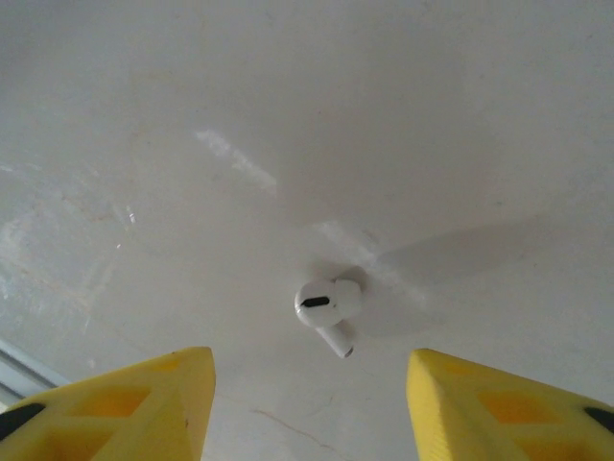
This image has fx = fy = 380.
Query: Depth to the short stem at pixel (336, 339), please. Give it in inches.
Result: Its depth is about 5.5 inches.
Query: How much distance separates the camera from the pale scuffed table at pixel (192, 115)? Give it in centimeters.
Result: Roughly 11.4 centimeters.
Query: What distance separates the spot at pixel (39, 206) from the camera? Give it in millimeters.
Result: Somewhere near 146 millimeters.
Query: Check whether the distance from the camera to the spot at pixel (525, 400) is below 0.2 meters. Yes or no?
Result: yes
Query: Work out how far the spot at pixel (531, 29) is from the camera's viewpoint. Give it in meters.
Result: The depth is 0.086 meters.
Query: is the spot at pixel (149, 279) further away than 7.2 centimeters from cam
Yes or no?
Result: yes
